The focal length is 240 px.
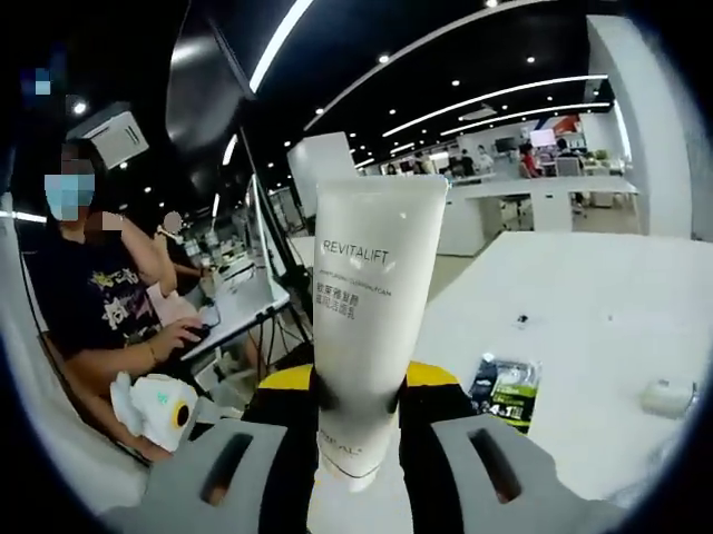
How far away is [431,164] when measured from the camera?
5.18 m

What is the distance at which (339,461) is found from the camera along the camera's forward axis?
0.09 meters

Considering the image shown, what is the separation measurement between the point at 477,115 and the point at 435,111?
4.091 ft

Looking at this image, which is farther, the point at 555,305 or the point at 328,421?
the point at 555,305

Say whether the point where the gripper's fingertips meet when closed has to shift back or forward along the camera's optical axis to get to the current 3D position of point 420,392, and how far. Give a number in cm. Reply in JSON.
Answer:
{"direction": "back", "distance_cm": 4.9}

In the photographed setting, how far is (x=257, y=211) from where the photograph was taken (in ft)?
1.29

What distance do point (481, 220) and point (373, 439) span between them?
2988 millimetres

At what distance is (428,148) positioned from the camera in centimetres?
512.1

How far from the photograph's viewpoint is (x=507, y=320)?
42.6 cm

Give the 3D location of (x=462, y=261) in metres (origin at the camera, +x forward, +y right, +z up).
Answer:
(2.627, 1.251, 0.004)

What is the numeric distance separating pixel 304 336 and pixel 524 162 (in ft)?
14.62

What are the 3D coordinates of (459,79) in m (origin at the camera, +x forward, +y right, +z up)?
(2.973, 1.816, 3.285)

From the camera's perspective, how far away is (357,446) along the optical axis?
8.9 cm

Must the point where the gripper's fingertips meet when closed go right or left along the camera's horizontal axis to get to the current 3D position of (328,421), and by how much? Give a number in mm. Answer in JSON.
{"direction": "left", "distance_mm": 26}

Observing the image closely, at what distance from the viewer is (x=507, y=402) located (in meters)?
0.25

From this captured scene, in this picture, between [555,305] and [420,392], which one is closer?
[420,392]

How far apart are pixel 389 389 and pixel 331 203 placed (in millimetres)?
74

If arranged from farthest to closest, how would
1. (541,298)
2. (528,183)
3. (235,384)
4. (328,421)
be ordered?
(528,183) → (235,384) → (541,298) → (328,421)

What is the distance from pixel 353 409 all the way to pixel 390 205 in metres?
0.08

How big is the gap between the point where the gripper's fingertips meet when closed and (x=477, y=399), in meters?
0.28

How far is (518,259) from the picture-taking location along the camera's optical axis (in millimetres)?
655

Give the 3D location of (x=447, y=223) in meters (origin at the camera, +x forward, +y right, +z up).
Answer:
(2.686, 1.077, 0.477)

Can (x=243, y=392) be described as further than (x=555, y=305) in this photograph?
Yes

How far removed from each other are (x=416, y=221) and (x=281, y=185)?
19.214 ft

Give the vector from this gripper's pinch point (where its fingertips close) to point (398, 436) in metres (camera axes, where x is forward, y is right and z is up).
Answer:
(0.147, 0.048, -0.203)

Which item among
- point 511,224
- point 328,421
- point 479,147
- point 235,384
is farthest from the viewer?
point 479,147

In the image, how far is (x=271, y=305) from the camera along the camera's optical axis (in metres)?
0.42
